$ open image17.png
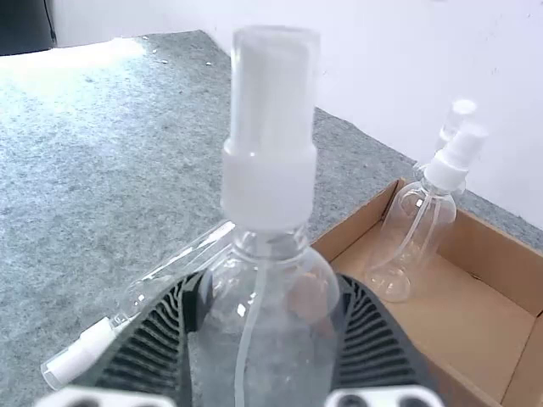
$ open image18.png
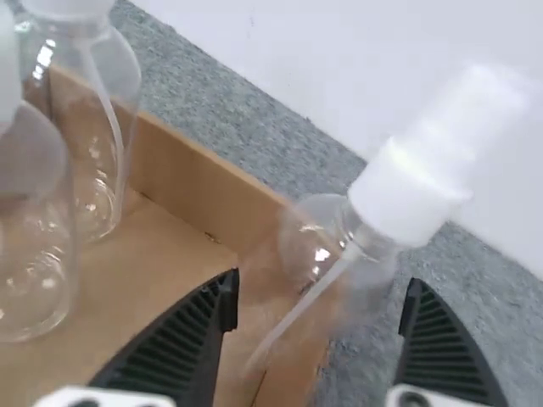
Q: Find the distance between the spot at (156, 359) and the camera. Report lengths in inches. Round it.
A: ~3 inches
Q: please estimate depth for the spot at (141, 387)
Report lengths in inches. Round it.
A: ~3 inches
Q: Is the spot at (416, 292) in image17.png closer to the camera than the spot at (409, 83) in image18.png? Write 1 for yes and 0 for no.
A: 0
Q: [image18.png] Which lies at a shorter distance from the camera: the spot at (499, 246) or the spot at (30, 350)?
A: the spot at (30, 350)
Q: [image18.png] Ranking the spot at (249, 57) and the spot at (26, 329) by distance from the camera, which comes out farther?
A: the spot at (249, 57)
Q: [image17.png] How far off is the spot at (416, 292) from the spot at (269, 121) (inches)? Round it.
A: ~11 inches
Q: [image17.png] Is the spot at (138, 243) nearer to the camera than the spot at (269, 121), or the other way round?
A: the spot at (269, 121)
